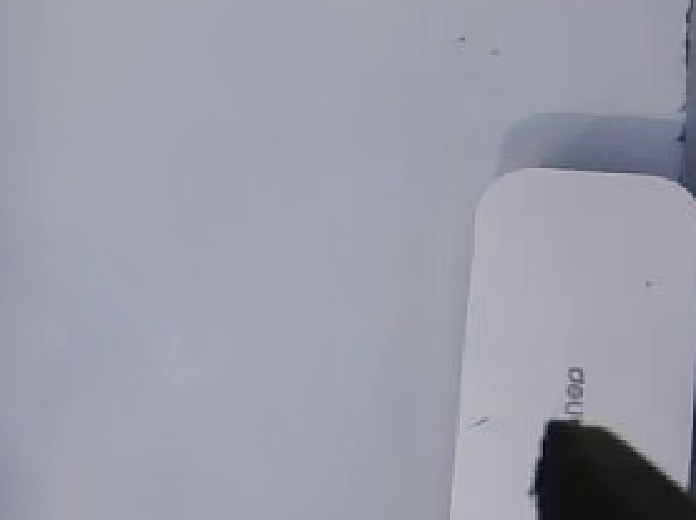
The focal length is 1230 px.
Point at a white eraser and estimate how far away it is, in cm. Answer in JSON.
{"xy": [589, 257], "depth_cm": 34.4}
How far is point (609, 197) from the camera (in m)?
0.346
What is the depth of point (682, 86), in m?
0.369
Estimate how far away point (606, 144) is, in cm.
37.3
